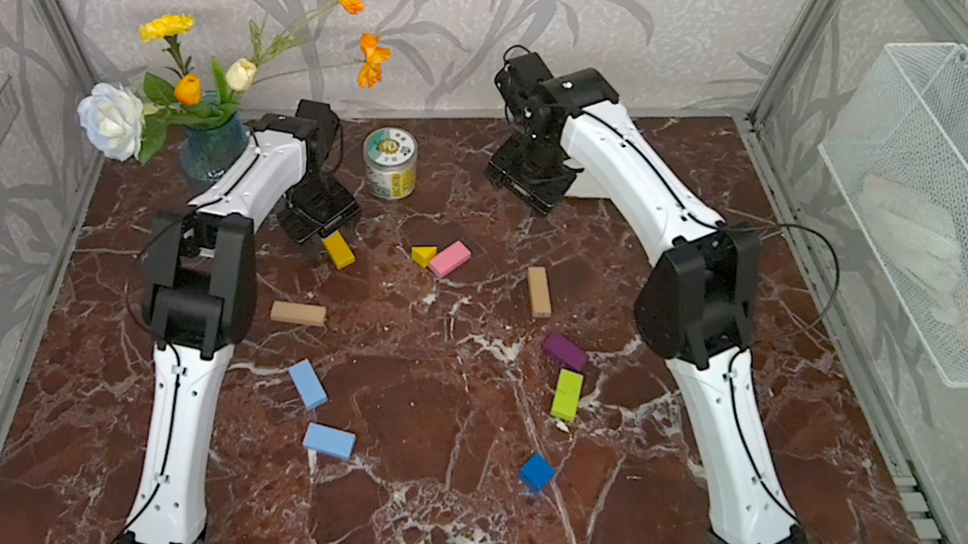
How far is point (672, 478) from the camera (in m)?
0.842
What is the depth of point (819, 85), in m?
1.122
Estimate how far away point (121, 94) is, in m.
0.767
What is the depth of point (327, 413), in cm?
89.2
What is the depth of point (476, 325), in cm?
97.7
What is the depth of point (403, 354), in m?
0.949
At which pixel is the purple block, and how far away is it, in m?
(569, 351), 0.948 m
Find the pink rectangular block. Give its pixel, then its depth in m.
(449, 259), 1.036 m
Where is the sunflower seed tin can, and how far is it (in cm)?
(392, 153), 107.0 cm
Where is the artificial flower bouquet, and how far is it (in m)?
(117, 121), 0.760 m
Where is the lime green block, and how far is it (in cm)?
(565, 403), 89.5 cm
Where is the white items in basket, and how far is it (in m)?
(917, 235), 0.788 m
